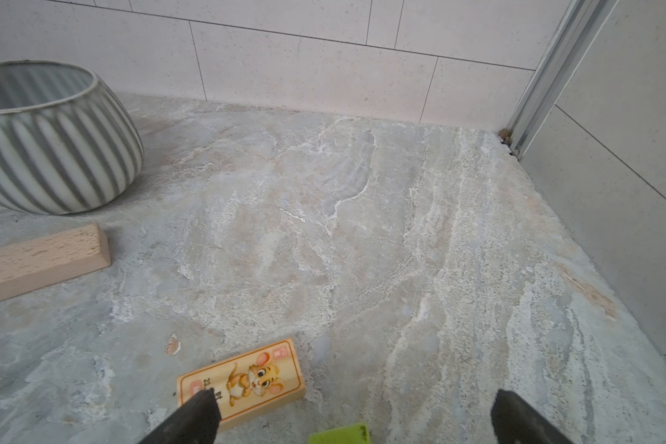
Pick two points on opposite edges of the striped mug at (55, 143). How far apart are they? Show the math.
True span ≈ 10.8 cm
Edge pixels: (55, 62), (55, 214)
Span in the image = 214 - 62 = 152 px
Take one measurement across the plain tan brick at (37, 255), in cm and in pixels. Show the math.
True span ≈ 3.2 cm
Edge pixels: (33, 239), (46, 286)
Span in the image = sqrt((46 - 33)^2 + (286 - 239)^2) = 49 px
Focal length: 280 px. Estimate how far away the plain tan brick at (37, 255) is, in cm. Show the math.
Depth = focal length * true span / span in the image = 280 * 3.2 / 49 = 18.3 cm
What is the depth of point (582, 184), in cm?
35.2
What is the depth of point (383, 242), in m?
0.244
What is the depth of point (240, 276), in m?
0.204
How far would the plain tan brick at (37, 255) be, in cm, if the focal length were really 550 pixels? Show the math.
Depth = focal length * true span / span in the image = 550 * 3.2 / 49 = 35.9 cm
